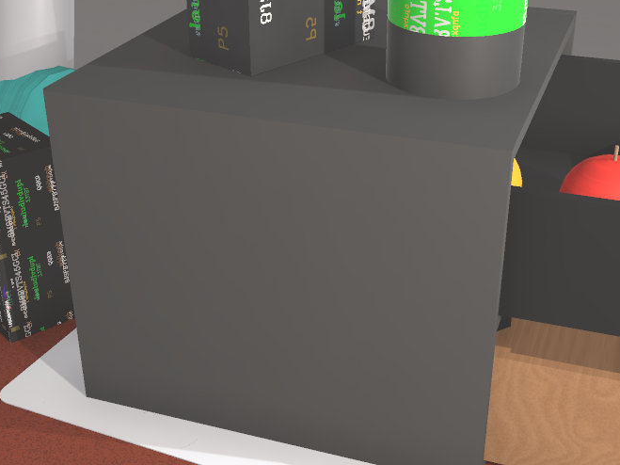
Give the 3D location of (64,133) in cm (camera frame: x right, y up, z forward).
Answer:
(-15.9, 6.4, 63.5)

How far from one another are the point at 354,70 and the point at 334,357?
0.633 feet

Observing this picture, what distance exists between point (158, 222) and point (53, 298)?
0.22m

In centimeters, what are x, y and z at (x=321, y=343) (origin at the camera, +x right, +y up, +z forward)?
(0.7, -7.2, 63.9)

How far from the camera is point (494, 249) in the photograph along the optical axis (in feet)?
1.85

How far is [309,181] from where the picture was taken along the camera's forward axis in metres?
0.59

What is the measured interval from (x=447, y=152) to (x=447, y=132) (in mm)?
18

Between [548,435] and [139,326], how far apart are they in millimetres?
288

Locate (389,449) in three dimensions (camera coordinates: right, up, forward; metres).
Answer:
(0.053, -0.146, 0.659)

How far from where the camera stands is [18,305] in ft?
2.61

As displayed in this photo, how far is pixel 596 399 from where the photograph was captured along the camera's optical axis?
1.987 feet

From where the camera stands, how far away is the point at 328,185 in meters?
0.58

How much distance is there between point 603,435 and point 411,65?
0.26 metres

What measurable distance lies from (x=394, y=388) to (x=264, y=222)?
0.14 m

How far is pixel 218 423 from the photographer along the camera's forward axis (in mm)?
703

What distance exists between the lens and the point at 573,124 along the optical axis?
807 mm

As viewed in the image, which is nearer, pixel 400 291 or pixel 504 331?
pixel 400 291

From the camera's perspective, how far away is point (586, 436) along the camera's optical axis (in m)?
0.62

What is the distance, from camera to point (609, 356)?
2.487 feet
